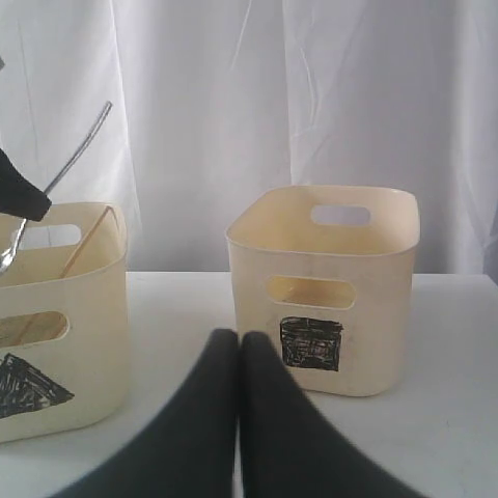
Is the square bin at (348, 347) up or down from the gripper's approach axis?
down

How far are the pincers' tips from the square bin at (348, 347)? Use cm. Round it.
35cm

